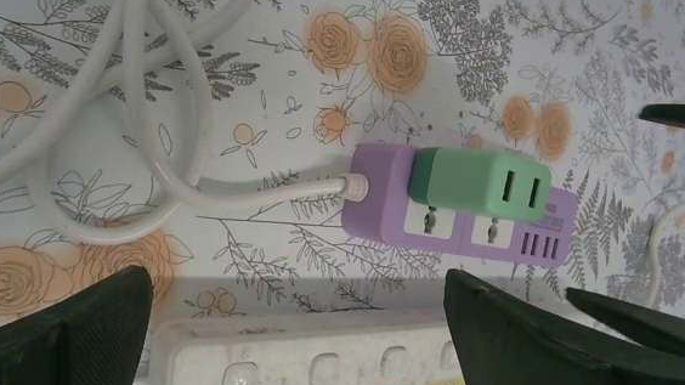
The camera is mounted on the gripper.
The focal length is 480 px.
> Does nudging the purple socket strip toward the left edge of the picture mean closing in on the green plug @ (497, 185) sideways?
no
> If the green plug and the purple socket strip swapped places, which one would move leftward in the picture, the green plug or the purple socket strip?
the green plug
